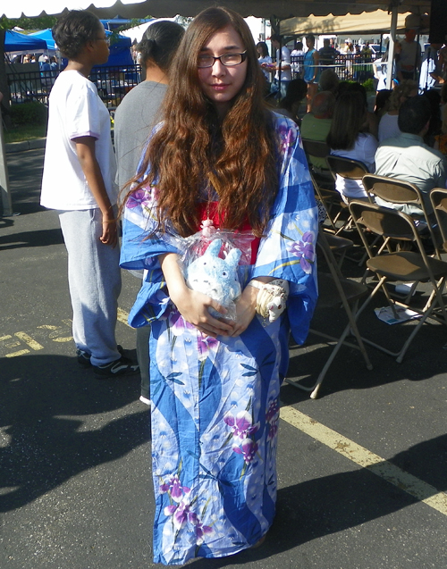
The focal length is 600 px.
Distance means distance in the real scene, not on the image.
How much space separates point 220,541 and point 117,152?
1816 millimetres

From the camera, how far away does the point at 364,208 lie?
12.4ft

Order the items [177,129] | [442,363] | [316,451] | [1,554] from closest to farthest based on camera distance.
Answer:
[177,129]
[1,554]
[316,451]
[442,363]

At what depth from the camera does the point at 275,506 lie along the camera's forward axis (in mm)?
2426

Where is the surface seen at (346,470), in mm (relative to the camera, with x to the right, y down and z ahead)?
(546, 826, 2682)

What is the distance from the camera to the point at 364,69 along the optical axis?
20562 mm

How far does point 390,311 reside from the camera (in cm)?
424

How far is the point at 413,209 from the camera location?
14.6 ft

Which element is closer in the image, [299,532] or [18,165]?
[299,532]

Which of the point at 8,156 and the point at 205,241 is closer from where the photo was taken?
the point at 205,241

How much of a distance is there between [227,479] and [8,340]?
2.47 metres

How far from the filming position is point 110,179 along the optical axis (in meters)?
3.19

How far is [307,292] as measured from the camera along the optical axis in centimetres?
193

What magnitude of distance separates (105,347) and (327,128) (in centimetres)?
399

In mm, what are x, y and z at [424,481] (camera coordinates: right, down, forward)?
(863, 849, 2594)

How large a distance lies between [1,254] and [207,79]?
4531 mm

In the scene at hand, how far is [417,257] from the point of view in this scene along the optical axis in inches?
154

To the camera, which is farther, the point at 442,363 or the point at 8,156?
the point at 8,156

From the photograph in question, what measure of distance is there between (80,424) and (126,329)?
1.13 meters

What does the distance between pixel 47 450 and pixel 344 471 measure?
1.39 m

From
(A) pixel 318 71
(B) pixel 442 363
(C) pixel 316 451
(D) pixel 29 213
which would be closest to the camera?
(C) pixel 316 451

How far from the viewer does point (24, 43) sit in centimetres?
2083

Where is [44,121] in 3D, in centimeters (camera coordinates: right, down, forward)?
(-456, -414, 1534)
